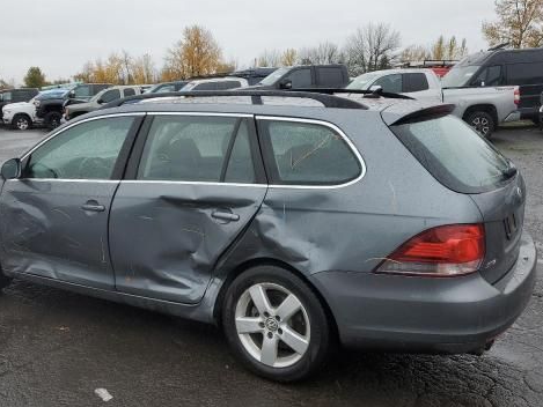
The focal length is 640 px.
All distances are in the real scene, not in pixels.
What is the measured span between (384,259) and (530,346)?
1558 millimetres

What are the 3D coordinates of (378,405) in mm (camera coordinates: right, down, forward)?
(570, 1082, 3394)

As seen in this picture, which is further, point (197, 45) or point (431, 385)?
point (197, 45)

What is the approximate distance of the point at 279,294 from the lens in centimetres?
355

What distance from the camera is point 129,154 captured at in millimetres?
4137

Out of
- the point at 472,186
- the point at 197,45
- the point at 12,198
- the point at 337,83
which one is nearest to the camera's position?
the point at 472,186

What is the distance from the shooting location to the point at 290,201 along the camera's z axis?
136 inches

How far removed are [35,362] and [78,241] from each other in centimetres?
85

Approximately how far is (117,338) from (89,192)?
101cm

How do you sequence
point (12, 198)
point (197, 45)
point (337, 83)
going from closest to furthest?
point (12, 198)
point (337, 83)
point (197, 45)

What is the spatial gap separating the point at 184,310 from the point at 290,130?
4.15 ft

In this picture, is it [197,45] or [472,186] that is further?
[197,45]

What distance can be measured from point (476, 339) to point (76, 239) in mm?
2610

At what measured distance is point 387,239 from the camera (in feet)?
10.5

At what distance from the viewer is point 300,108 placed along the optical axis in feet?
12.2

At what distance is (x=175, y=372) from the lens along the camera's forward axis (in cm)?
375

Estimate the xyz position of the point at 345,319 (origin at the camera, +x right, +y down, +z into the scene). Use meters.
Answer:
(0.39, 0.61, 3.31)

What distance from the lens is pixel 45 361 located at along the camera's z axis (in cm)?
388

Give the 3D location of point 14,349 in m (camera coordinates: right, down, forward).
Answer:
(-1.69, 0.96, 4.05)

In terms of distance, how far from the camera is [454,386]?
3602 mm

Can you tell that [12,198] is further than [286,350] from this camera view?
Yes

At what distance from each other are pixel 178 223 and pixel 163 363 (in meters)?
0.88

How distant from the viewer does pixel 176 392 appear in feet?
11.5
